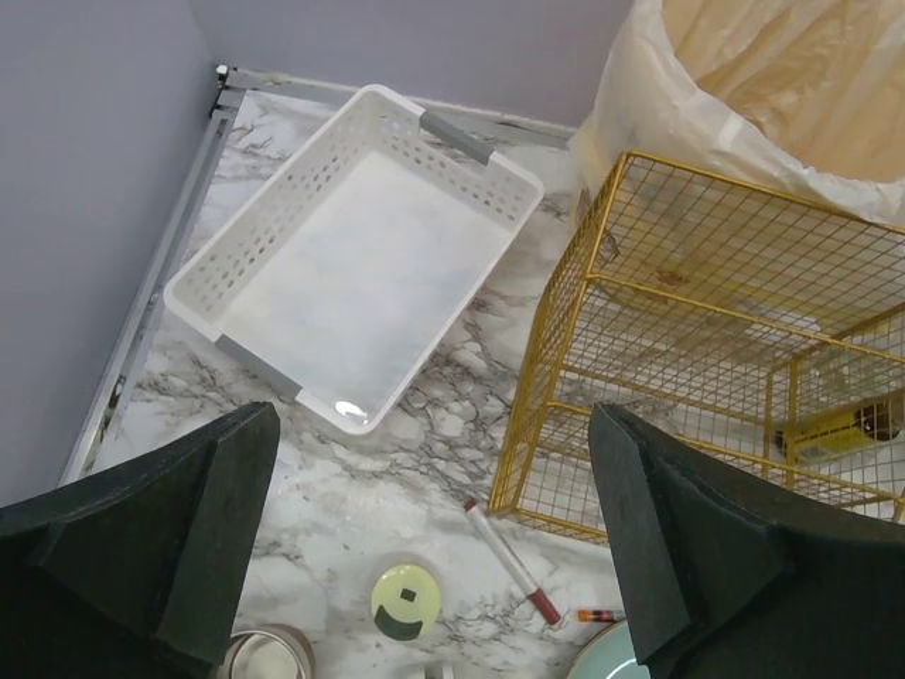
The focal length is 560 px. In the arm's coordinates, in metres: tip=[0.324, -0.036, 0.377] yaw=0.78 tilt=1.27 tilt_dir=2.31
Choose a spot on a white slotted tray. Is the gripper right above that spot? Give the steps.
White slotted tray: pixel (331, 286)
Where the gripper would land: (400, 525)
Error right in the image ≈ -0.078 m
Error up in the image ≈ 0.227 m
Image right, in the arm's axes = (cos(yaw), sin(yaw)) = (cos(0.78), sin(0.78)) = (0.711, 0.703)
Image up, in the arm's axes = (-sin(yaw), cos(yaw)) = (-0.703, 0.711)
Move = error right × image right + error up × image up = -0.078 × (0.711, 0.703) + 0.227 × (-0.703, 0.711) = (-0.215, 0.107) m
New position = tip + move = (0.324, -0.036) + (-0.215, 0.107) = (0.109, 0.071) m
Length of the move = √((-0.215)² + 0.107²) = 0.240 m
Lined up (within 0.02 m)? 0.240 ≥ 0.02, so no
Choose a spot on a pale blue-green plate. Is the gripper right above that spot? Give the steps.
Pale blue-green plate: pixel (608, 657)
Where the gripper would land: (400, 525)
Error right in the image ≈ 0.175 m
Error up in the image ≈ -0.104 m
Image right, in the arm's axes = (cos(yaw), sin(yaw)) = (cos(0.78), sin(0.78)) = (0.711, 0.703)
Image up, in the arm's axes = (-sin(yaw), cos(yaw)) = (-0.703, 0.711)
Move = error right × image right + error up × image up = 0.175 × (0.711, 0.703) + (-0.104) × (-0.703, 0.711) = (0.198, 0.049) m
New position = tip + move = (0.324, -0.036) + (0.198, 0.049) = (0.522, 0.013) m
Length of the move = √(0.198² + 0.049²) = 0.204 m
Lined up (within 0.02 m)? 0.204 ≥ 0.02, so no
